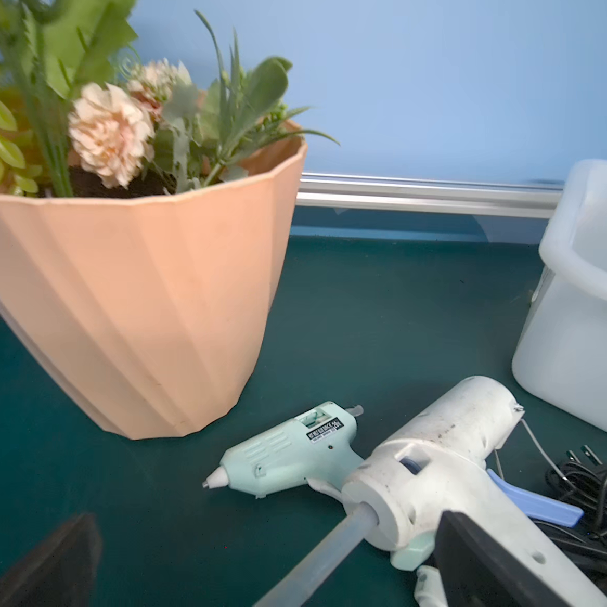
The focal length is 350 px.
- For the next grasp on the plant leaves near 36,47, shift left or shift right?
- left
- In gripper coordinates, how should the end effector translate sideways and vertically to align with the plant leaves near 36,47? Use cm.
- left 9.3cm, up 11.6cm
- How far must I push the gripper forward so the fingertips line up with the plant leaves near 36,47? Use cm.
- approximately 10.8cm
